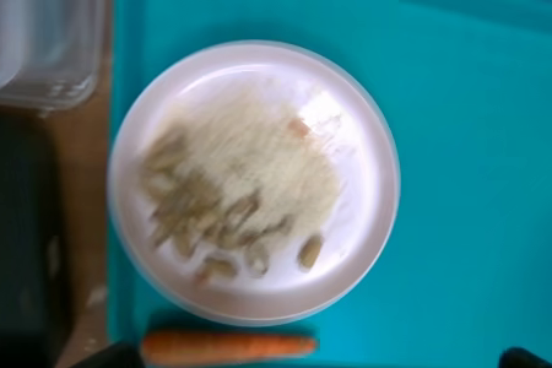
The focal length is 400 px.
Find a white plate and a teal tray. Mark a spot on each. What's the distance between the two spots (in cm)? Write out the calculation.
White plate: at (275, 299), depth ≈ 29.5 cm
Teal tray: at (542, 96), depth ≈ 28.9 cm
Difference in the image plane ≈ 24.6 cm
Depth difference = 29.5 − 28.9 = 0.6 cm
Total distance = √(difference in the image plane² + depth difference²) = √(24.6² + 0.6²) = 24.6 cm
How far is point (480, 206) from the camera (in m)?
0.306
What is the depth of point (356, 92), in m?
0.253
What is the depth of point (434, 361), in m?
0.338
